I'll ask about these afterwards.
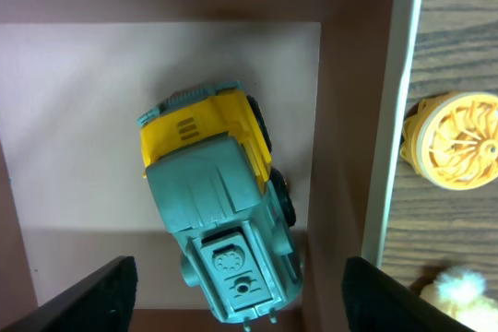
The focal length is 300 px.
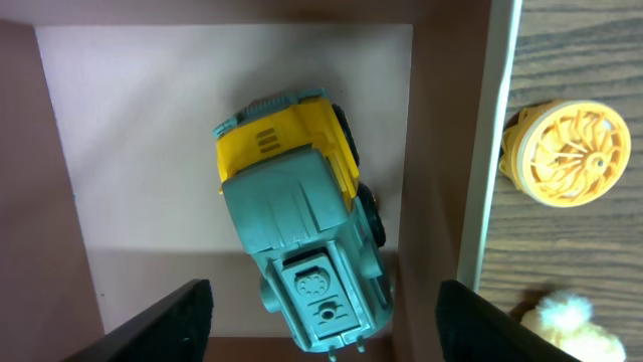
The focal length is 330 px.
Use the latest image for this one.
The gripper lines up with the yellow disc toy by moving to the right.
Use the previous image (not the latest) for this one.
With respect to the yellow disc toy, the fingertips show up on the left side of the frame.
